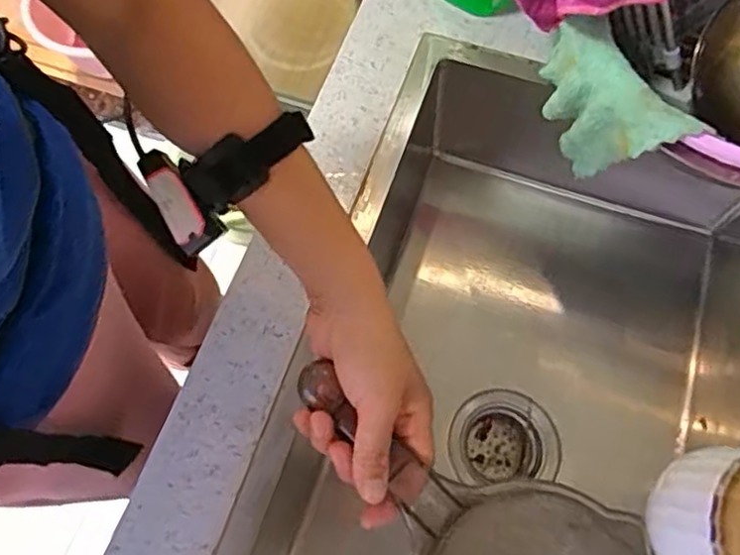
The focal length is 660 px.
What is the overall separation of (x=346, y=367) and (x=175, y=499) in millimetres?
192

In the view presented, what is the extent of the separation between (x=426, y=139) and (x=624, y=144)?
0.28 meters

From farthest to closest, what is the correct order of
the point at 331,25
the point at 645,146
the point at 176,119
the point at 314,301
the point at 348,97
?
the point at 331,25
the point at 348,97
the point at 645,146
the point at 314,301
the point at 176,119

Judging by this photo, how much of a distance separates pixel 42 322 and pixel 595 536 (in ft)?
1.29

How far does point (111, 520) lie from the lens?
1373 millimetres

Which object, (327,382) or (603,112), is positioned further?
(603,112)

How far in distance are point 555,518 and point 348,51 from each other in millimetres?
459

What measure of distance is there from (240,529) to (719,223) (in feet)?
1.91

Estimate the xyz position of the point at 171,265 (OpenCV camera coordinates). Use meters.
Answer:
(-0.222, -0.016, 0.740)

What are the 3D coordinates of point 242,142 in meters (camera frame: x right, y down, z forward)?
(-0.076, -0.081, 0.385)

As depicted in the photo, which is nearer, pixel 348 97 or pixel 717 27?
pixel 717 27

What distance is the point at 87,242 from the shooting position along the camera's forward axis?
1.588 feet

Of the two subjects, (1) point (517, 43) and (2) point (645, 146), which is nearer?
(2) point (645, 146)

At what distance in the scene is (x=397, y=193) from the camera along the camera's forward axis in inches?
36.35

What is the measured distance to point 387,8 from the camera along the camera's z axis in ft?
2.19

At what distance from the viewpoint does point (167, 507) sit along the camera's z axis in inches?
19.99

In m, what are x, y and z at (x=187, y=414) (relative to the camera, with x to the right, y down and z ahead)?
(-0.141, 0.104, 0.528)

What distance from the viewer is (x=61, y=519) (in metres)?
1.35

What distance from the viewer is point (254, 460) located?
0.52m

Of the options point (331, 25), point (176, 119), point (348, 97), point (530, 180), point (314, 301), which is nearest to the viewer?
point (176, 119)

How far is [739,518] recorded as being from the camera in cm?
22.4

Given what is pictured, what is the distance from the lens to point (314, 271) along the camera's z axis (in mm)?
422

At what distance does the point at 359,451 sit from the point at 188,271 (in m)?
0.43
